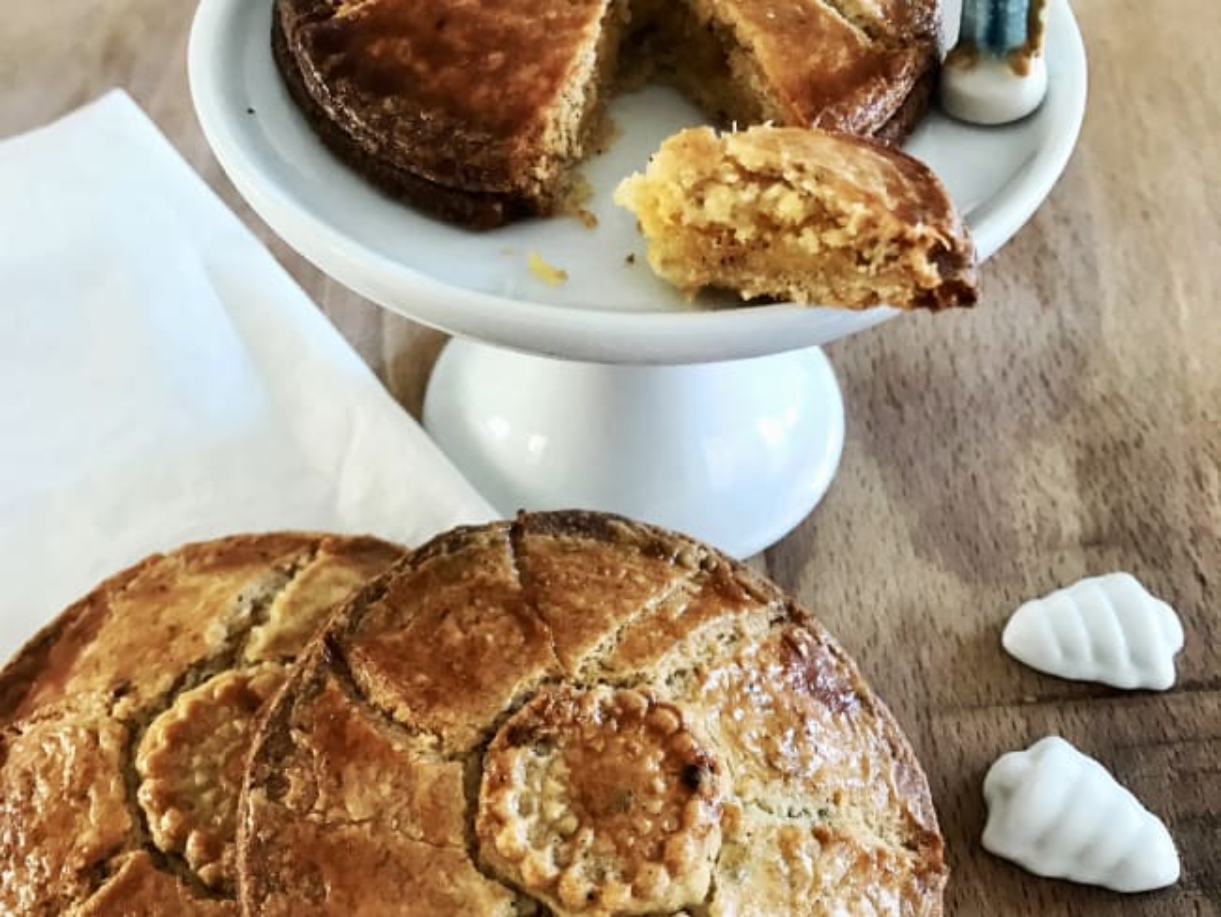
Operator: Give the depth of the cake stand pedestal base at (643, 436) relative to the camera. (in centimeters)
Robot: 41.9 cm
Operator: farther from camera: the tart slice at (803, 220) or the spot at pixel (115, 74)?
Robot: The spot at pixel (115, 74)
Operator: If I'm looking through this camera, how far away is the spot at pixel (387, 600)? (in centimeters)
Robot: 34.8 cm
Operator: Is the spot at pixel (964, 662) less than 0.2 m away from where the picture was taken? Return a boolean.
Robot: False
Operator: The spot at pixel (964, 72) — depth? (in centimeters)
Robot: 35.4 cm
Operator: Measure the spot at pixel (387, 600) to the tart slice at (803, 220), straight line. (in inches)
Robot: 3.7 in
